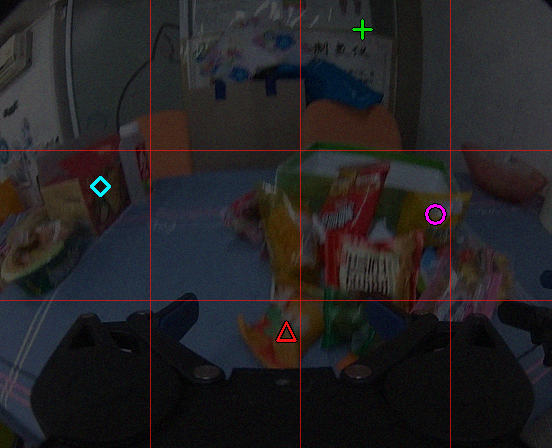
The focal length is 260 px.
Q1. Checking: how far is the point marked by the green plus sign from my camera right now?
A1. 79.3 centimeters

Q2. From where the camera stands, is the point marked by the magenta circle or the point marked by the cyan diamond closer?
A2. The point marked by the magenta circle

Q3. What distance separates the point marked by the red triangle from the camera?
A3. 17.8 centimeters

